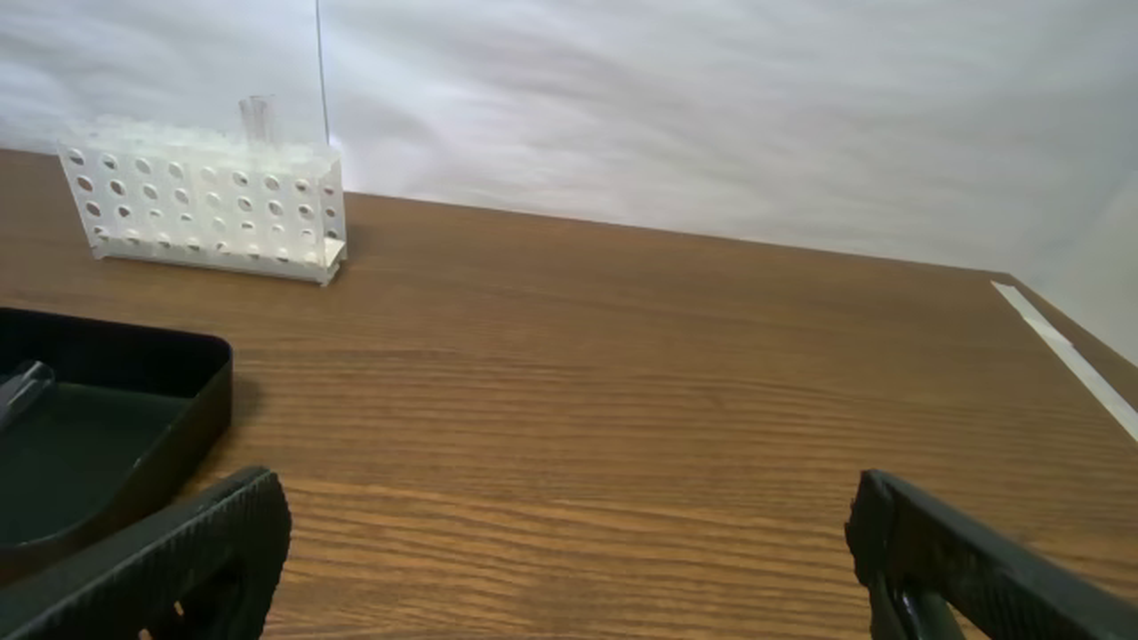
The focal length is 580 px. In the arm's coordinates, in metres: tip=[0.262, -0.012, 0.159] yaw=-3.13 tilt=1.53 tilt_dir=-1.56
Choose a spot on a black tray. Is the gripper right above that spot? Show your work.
Black tray: pixel (104, 447)
Where the gripper would land: below the image
Gap right in the image ≈ -0.221 m
Gap up in the image ≈ 0.150 m
Image right, in the arm's axes = (cos(yaw), sin(yaw)) = (cos(-3.13), sin(-3.13)) = (-1.000, -0.012)
Image up, in the arm's axes = (-sin(yaw), cos(yaw)) = (0.012, -1.000)
Move = gap right · image right + gap up · image up = -0.221 · (-1.000, -0.012) + 0.150 · (0.012, -1.000) = (0.223, -0.147) m
Goal = tip + move = (0.262, -0.012) + (0.223, -0.147) = (0.485, -0.159) m
Distance to move = √(0.223² + (-0.147)²) = 0.267 m
Lined up (within 0.02 m)? 0.267 ≥ 0.02, so no
